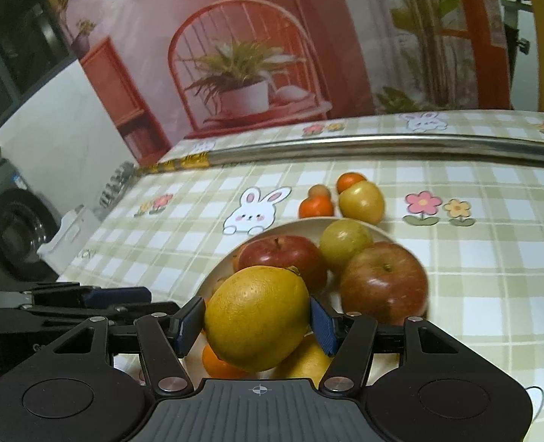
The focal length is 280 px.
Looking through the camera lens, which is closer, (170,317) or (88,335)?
(88,335)

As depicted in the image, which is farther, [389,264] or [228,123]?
[228,123]

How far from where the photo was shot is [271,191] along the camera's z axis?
1.260 ft

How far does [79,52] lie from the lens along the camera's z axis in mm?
677

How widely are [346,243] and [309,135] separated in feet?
1.027

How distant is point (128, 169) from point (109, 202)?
10.3 cm

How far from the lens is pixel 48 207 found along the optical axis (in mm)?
1251

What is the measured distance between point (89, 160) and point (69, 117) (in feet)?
0.880

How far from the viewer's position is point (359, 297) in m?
0.164

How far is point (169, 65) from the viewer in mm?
691

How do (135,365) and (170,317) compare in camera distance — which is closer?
(170,317)

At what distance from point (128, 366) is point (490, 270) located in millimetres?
349

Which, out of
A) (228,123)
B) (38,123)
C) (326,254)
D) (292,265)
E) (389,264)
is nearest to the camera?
(389,264)

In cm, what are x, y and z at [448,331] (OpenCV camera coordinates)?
(13.4, 8.0, 17.1)

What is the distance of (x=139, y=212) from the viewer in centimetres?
48.2

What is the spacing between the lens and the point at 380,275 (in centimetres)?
16.3

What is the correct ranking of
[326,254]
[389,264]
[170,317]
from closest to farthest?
[170,317]
[389,264]
[326,254]

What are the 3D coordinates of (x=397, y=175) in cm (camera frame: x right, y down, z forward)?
(15.5, -5.8, 32.4)

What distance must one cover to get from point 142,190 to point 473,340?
0.598 m

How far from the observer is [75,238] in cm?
104.7

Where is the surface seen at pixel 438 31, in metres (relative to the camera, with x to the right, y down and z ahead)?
(0.382, -0.432, 0.452)

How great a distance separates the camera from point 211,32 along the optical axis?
1.975 feet

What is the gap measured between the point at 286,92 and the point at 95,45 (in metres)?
0.646
